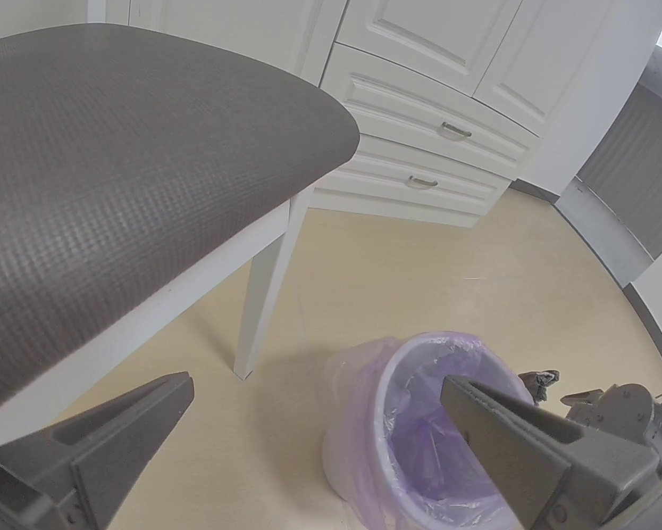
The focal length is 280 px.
range to the spot at pixel (502, 142): 73.4cm
range to the spot at pixel (446, 91): 57.3cm
range to the spot at pixel (303, 363): 49.8cm
range to the spot at pixel (533, 230): 137.0cm
range to the spot at pixel (406, 72): 51.8cm
range to the spot at pixel (243, 2): 34.8cm
